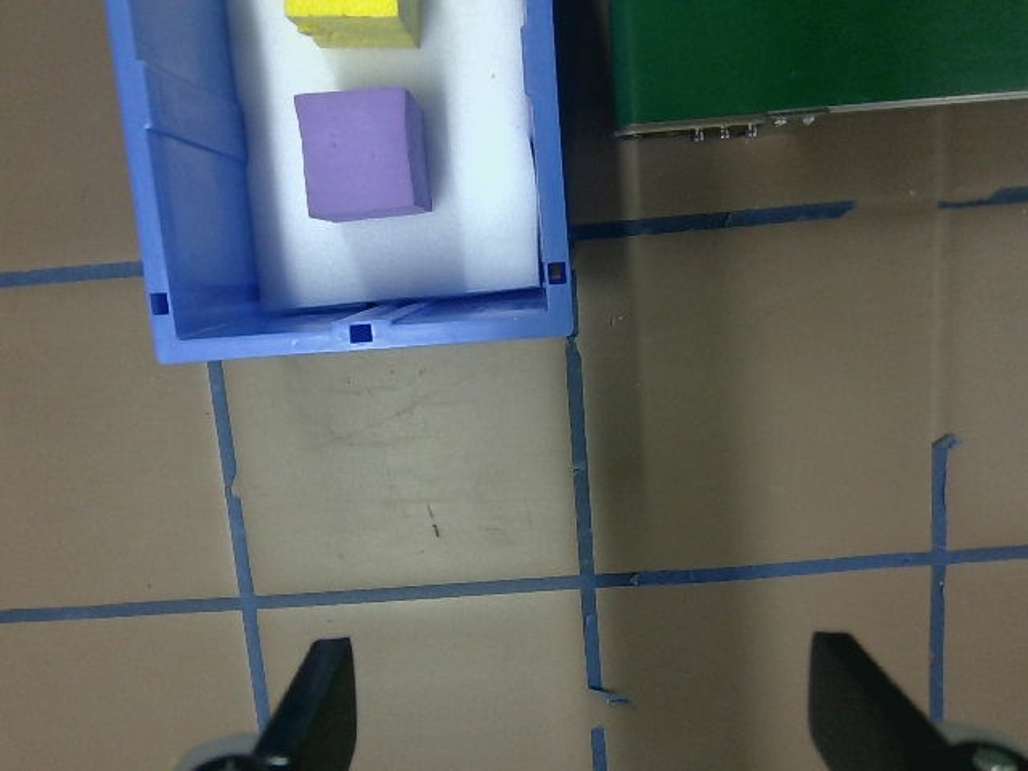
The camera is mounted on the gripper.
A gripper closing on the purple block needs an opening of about 66 millimeters.
